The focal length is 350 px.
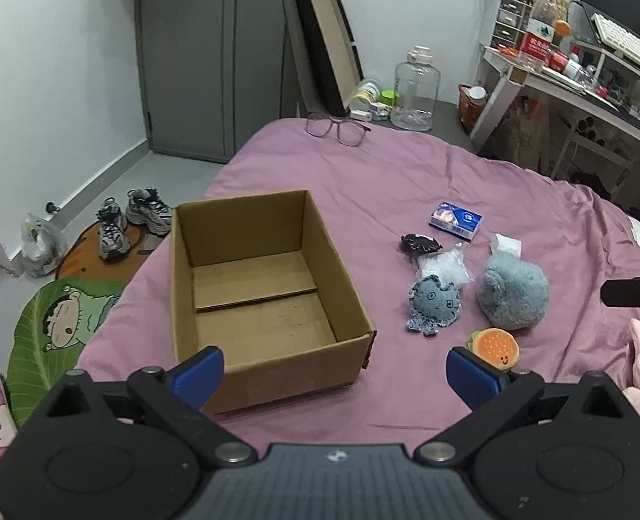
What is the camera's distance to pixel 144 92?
137.0 centimetres

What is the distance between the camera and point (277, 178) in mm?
572

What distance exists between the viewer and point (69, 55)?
0.878m

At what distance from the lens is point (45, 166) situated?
0.971 m

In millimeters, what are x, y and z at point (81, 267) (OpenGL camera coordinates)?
(-814, -23, -988)

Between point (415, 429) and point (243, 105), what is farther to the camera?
point (243, 105)

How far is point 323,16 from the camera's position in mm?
841

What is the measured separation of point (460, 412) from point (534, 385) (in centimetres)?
27.0

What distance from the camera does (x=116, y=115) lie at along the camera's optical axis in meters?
1.269

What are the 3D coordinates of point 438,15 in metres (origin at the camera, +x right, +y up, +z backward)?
(0.381, 0.813, -0.902)

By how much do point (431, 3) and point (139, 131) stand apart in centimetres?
138.9

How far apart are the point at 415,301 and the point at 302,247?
156 millimetres

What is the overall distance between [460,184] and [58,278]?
1219mm

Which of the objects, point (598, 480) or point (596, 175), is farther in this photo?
point (596, 175)

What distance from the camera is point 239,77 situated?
1240 mm

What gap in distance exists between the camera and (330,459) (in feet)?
0.187

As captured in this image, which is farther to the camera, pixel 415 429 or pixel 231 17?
pixel 231 17

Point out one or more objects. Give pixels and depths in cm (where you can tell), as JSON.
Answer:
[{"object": "fluffy blue-grey plush", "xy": [511, 289], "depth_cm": 33.6}, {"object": "empty cardboard box", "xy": [255, 291], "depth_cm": 39.8}, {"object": "cluttered desk", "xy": [622, 75]}, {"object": "burger plush", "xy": [495, 348], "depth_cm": 32.2}]
